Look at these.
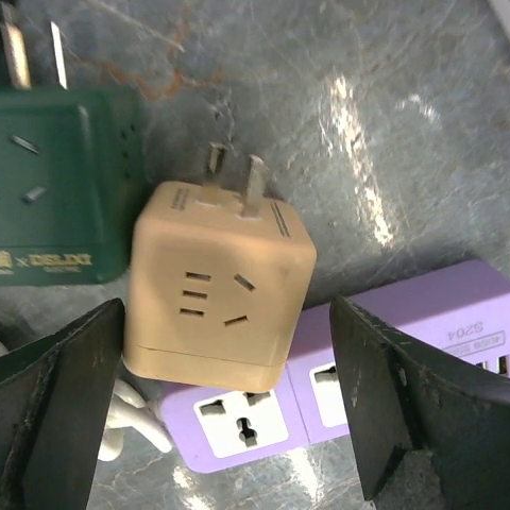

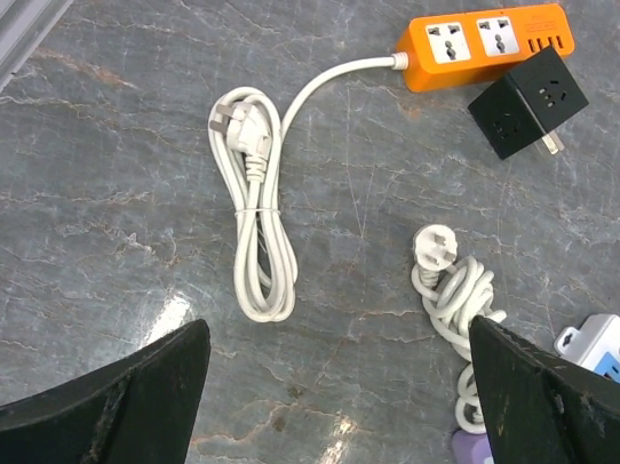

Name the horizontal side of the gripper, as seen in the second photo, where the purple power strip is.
right
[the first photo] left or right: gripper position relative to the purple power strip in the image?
left
